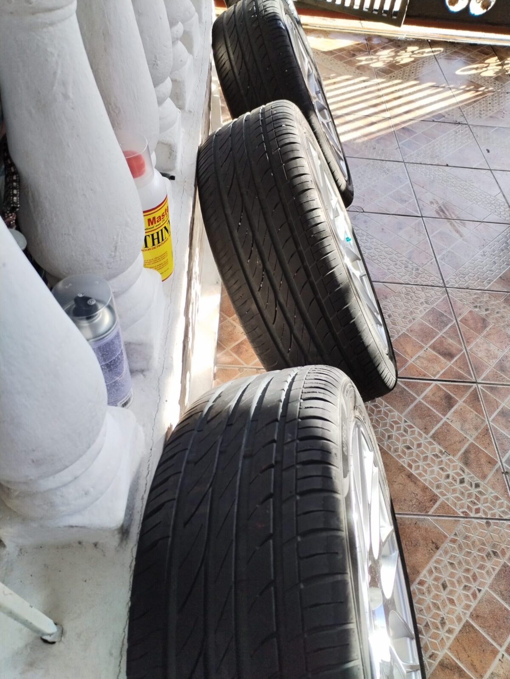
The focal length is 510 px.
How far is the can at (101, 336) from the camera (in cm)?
60.7
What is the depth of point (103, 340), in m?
0.576
